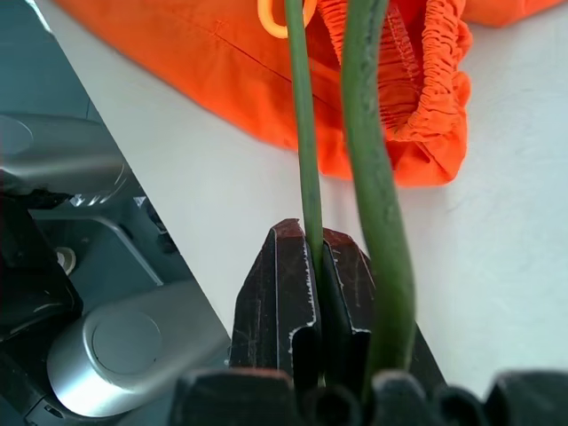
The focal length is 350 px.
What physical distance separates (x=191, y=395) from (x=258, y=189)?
15.3 centimetres

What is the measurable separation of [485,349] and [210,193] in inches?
6.41

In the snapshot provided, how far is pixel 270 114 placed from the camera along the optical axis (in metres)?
0.18

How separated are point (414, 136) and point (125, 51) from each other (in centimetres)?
16.8

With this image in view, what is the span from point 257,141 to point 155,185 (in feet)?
0.20

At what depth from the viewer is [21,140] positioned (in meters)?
0.34

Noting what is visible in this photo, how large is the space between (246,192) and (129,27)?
12.0 cm

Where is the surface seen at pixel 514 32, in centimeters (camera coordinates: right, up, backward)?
(12.8, 9.8, -18.6)

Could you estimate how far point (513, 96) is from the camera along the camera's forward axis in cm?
19.6

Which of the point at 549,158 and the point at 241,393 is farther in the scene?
the point at 549,158

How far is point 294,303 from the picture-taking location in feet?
0.20

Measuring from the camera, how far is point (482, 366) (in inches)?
6.64

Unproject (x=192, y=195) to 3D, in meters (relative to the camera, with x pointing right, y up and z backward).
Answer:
(-0.049, 0.009, -0.194)

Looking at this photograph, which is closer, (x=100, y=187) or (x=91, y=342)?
(x=91, y=342)

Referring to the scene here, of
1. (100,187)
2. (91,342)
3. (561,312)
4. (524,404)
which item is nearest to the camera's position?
(524,404)

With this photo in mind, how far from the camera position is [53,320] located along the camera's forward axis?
0.29 m

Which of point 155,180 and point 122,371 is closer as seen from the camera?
point 155,180

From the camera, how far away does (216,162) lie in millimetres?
199

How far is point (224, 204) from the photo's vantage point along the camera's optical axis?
193 mm

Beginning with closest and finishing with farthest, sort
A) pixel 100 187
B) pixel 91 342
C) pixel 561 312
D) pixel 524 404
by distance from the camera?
pixel 524 404 < pixel 561 312 < pixel 91 342 < pixel 100 187

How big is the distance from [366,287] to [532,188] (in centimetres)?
17.9

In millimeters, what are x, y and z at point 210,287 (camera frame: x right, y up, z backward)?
(-35, -39, -180)

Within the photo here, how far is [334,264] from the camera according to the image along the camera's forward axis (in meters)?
0.07
